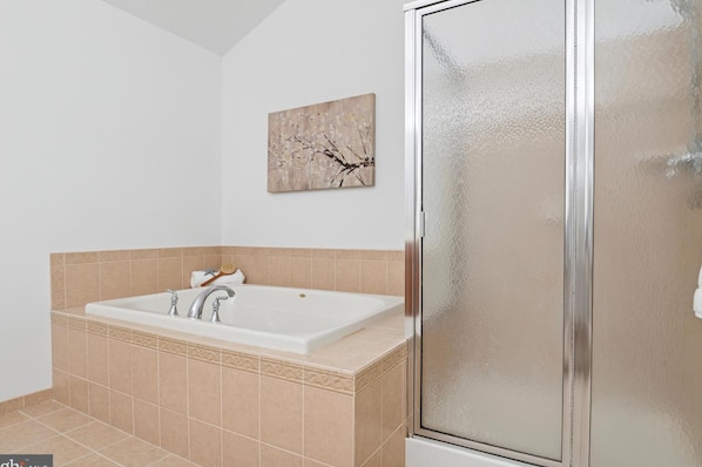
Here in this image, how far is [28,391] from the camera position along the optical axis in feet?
6.99

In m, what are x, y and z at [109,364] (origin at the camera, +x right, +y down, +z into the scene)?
(-1.16, 0.63, 1.95)

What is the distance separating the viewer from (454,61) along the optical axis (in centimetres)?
161

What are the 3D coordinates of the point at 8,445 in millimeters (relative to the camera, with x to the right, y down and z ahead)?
(-1499, 928, 1771)

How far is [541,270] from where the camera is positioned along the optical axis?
4.85ft

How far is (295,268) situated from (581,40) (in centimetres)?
211

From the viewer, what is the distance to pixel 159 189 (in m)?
2.80

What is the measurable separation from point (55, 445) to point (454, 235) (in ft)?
6.38

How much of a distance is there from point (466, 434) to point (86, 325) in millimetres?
1883

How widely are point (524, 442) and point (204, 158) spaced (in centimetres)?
274

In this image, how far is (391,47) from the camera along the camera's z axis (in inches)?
98.7

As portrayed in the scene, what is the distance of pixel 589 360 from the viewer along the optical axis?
4.61ft

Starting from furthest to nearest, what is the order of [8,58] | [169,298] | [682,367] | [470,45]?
[169,298] → [8,58] → [470,45] → [682,367]

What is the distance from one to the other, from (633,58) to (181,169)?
106 inches

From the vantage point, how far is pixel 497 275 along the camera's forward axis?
1.55 metres

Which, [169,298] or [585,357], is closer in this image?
[585,357]

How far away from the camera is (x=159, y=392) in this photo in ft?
5.83

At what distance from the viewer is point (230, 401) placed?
156 centimetres

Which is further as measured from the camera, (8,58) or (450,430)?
(8,58)

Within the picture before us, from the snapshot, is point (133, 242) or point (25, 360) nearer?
point (25, 360)

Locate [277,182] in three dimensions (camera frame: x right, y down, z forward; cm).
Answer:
(-53, -37, 292)

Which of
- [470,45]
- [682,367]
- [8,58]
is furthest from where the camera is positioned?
[8,58]

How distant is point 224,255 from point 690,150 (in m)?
2.90
